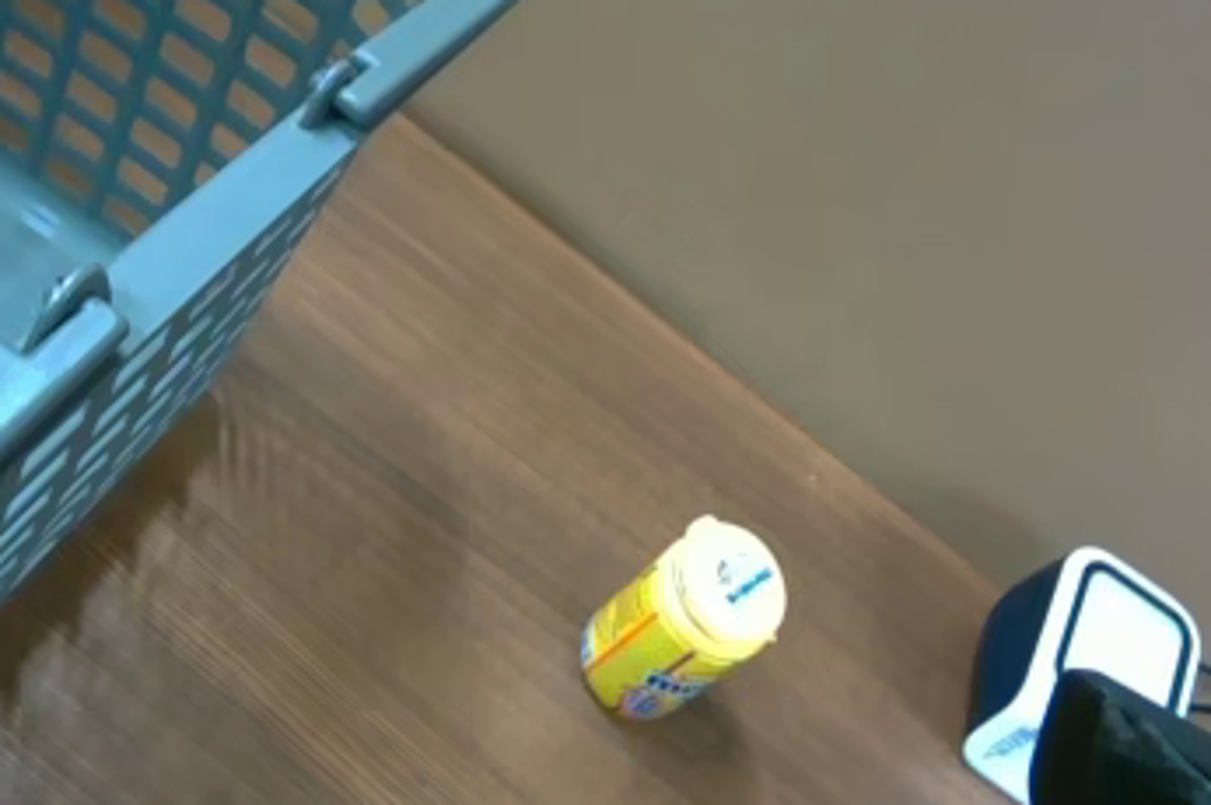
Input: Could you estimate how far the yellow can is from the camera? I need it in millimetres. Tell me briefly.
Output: 471 mm, roughly.
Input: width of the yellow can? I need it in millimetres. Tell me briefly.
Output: Around 50 mm across.
